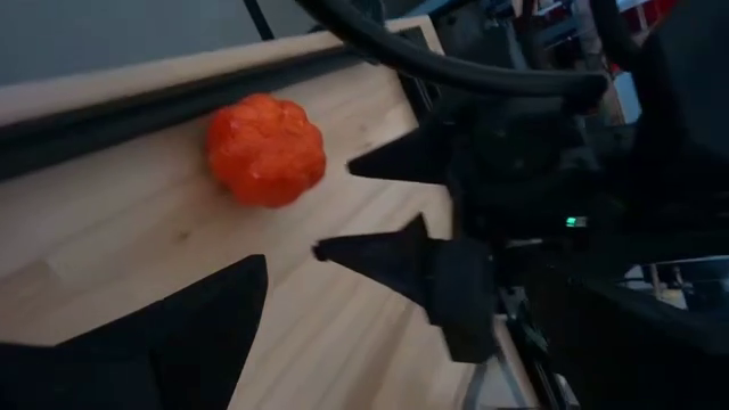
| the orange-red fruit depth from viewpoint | 222 mm |
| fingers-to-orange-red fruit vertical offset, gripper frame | up: 8 mm |
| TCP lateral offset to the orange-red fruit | left: 71 mm |
